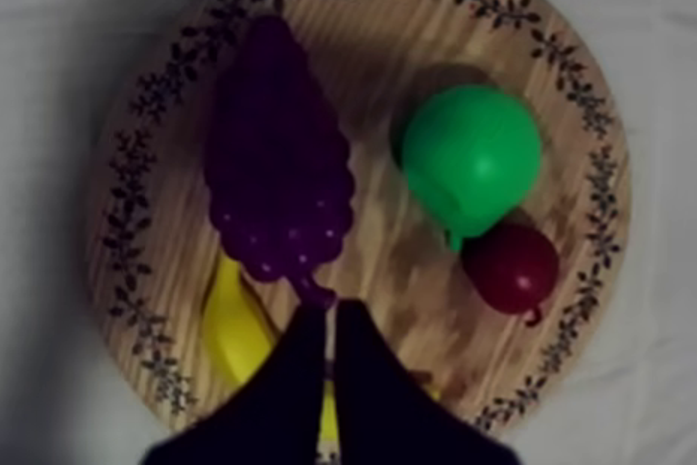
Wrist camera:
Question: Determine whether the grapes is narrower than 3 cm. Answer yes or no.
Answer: No.

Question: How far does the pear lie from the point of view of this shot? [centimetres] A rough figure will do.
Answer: It's about 24 cm away.

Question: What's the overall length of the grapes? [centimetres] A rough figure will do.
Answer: Estimated 11 cm.

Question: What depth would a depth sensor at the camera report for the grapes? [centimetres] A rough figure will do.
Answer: 23 cm or so.

